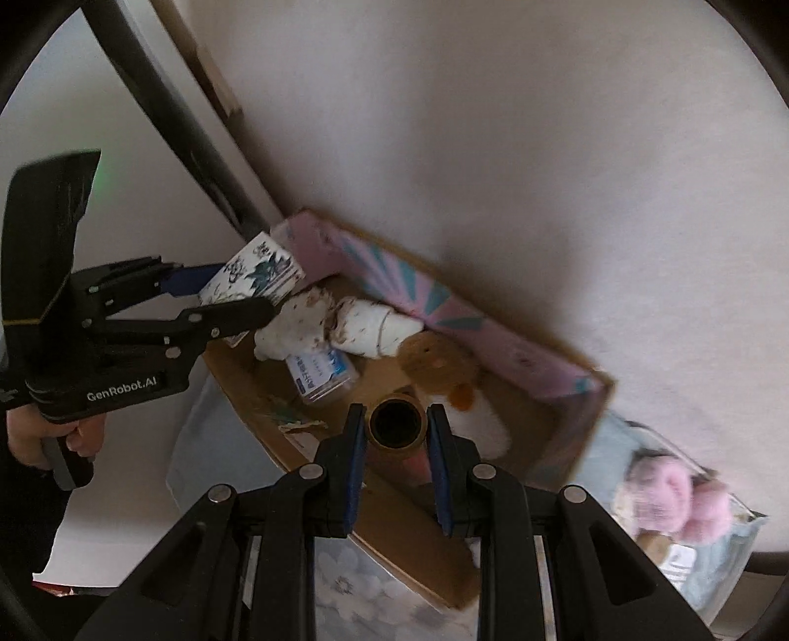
Q1. Viewed from the camera, which direction does the plush toy move if it trades places with the small packet at pixel (321, 373): left or right?
A1. Left.

Q2. Picture this frame reflected across its horizontal center line. On which side of the small packet at pixel (321, 373), right or left, does the plush toy land?
A2. Right.

